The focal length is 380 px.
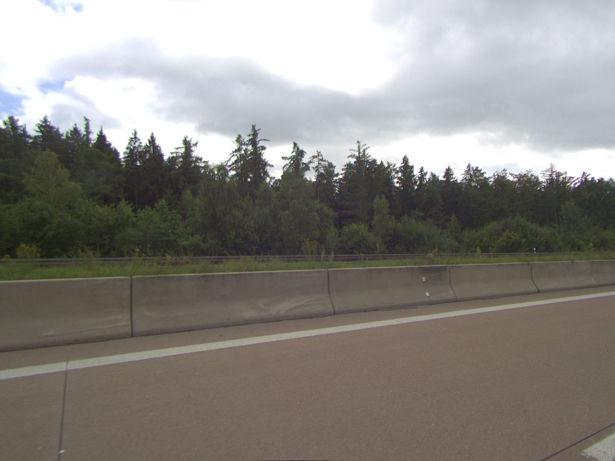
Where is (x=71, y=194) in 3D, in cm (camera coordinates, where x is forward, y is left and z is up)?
(3381, 2145, 318)

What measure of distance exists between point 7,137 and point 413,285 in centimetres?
9033

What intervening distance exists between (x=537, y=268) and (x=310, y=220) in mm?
33809

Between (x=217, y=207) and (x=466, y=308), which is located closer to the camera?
(x=466, y=308)

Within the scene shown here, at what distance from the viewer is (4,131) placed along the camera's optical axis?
2895 inches

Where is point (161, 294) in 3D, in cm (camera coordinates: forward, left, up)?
(566, 221, -93)

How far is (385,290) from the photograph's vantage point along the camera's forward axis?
8.04 metres

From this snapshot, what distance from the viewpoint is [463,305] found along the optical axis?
804 cm

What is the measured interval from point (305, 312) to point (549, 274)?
28.4 feet

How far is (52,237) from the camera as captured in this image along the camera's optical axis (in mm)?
32581

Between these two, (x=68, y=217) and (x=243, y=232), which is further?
(x=243, y=232)

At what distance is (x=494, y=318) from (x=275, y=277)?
160 inches

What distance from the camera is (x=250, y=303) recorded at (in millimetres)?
6405

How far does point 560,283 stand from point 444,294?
17.5 feet

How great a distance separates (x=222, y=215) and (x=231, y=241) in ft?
11.6

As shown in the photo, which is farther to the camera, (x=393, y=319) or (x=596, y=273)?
(x=596, y=273)

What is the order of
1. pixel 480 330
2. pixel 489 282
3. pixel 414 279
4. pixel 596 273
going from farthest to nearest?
pixel 596 273
pixel 489 282
pixel 414 279
pixel 480 330

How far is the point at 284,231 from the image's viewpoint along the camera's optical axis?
1810 inches

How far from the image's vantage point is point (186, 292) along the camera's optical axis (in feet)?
19.2

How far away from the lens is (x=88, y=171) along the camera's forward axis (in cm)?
6718

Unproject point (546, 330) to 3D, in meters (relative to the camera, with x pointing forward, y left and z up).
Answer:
(6.11, -3.80, -1.54)

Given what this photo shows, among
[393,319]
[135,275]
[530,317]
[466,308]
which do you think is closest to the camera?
[135,275]

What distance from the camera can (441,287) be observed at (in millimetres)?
8888
